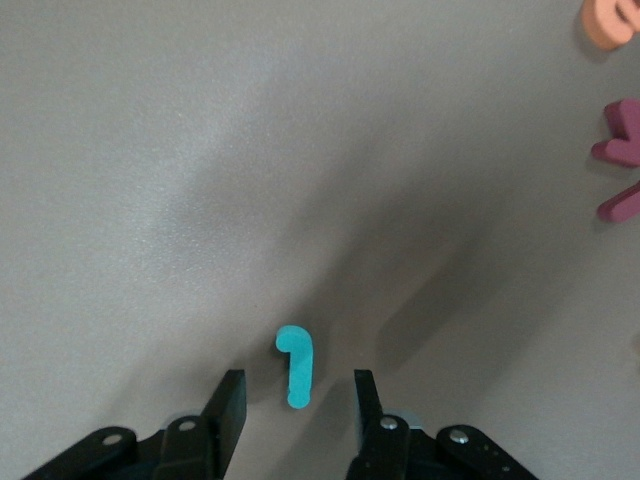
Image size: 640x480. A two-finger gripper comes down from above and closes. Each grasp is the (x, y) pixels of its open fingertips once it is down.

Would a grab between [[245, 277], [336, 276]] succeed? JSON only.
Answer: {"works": false, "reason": "misses"}

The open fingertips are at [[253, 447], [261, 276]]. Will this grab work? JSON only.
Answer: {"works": false, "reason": "slips"}

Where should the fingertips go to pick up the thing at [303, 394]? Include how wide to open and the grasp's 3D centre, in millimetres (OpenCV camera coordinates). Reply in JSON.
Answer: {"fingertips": [[250, 367], [338, 361]], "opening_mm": 37, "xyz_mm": [-12, 50, 160]}

